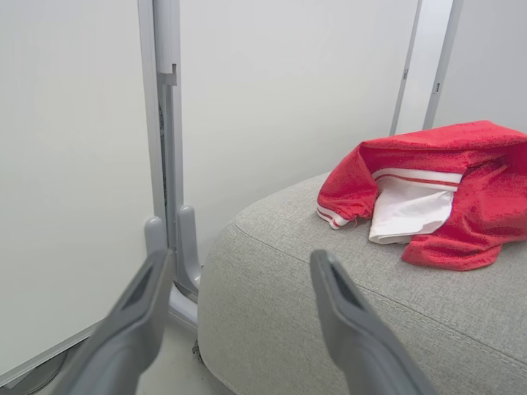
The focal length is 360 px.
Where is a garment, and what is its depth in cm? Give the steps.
Location: (449, 184)
Endpoints: (425, 131), (449, 268)
Span in pixels = sqrt((449 - 425)^2 + (268 - 131)^2) = 139 px
Physical span ≈ 13.6 cm
Distance = focal length * physical span / span in pixels = 360 * 13.6 / 139 = 35.2 cm
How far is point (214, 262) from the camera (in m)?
0.458
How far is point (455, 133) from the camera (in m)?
0.339
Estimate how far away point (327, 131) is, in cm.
102.5
